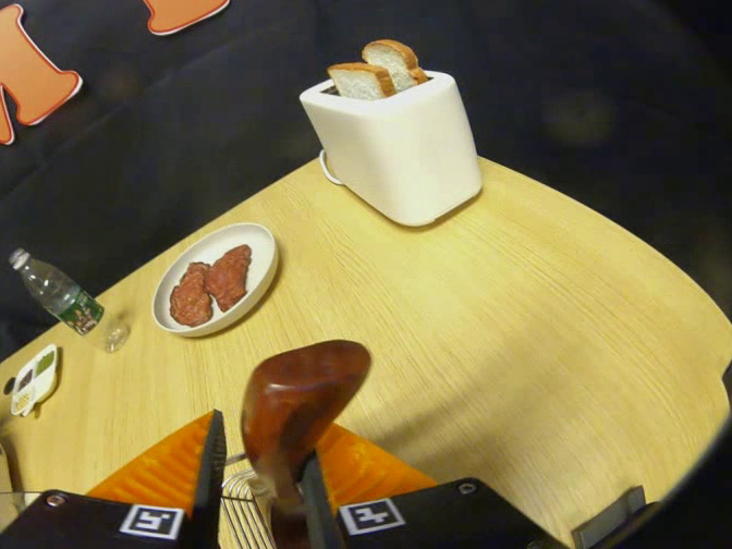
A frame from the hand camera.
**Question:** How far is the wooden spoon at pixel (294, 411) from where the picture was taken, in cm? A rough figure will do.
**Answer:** 8 cm

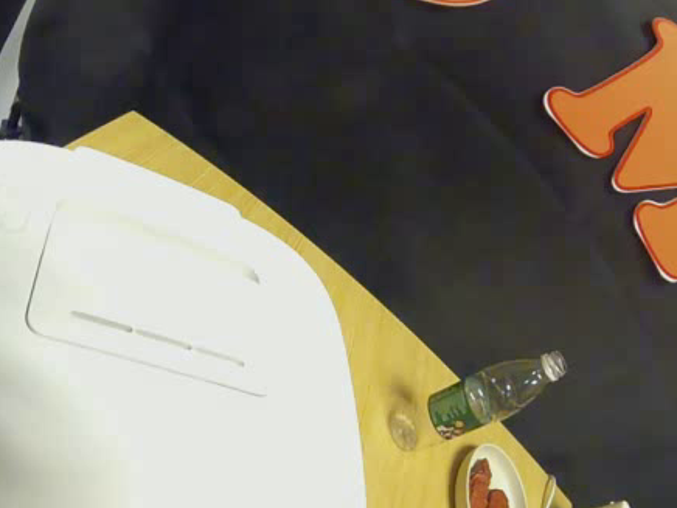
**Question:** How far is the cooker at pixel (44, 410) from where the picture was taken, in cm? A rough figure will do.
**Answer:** 14 cm

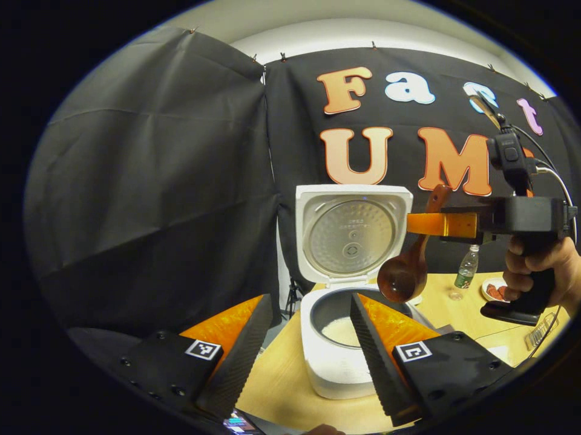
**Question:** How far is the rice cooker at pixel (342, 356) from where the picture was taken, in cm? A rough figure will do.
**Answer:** 20 cm

